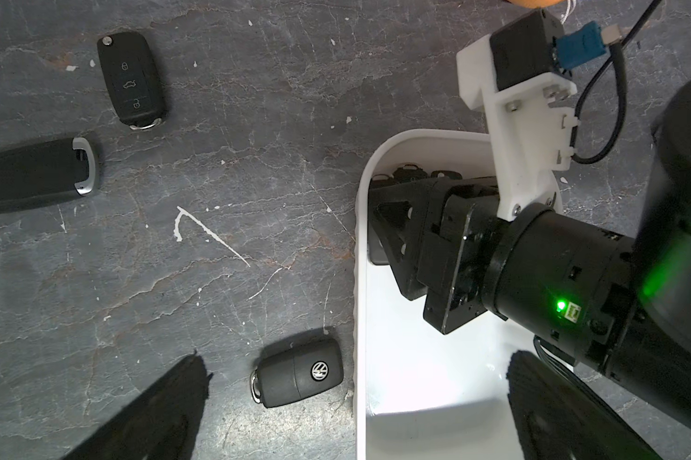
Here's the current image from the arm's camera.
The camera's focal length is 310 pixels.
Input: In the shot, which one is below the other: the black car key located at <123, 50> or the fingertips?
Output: The fingertips.
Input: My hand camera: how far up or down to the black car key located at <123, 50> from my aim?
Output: Up by 7.5 centimetres.
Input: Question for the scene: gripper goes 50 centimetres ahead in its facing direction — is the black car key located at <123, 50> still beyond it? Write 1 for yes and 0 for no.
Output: 0
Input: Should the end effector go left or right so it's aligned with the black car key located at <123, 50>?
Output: Left.
